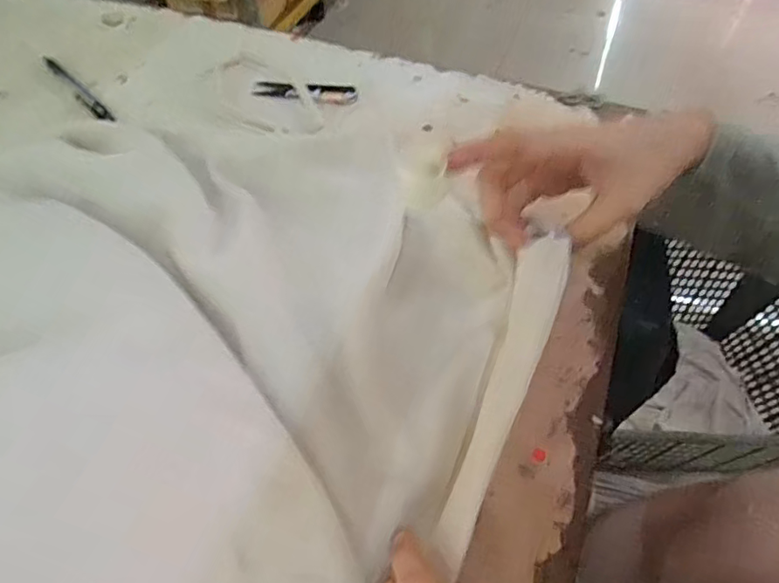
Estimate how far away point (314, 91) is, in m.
0.497
